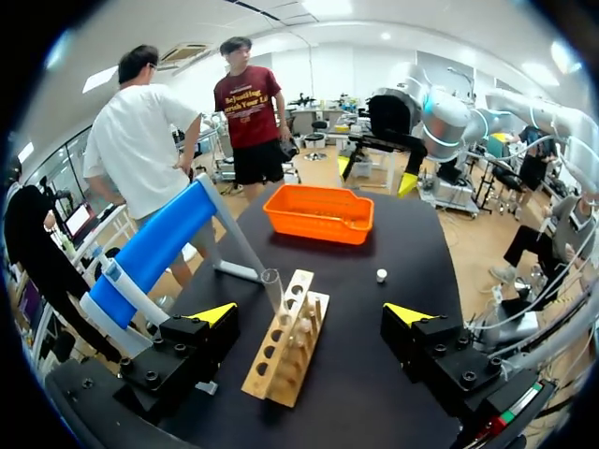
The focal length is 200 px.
I need to know which is nearer the camera, the test tube at x=273, y=287 or the spot at x=251, y=298.
(A) the spot at x=251, y=298
(B) the test tube at x=273, y=287
-> (B) the test tube at x=273, y=287
hey which is further back, the spot at x=471, y=254 or the spot at x=331, y=249
(A) the spot at x=471, y=254
(B) the spot at x=331, y=249
-> (A) the spot at x=471, y=254
depth of the spot at x=411, y=203
(A) 67.3 cm
(B) 31.2 cm
-> (A) 67.3 cm
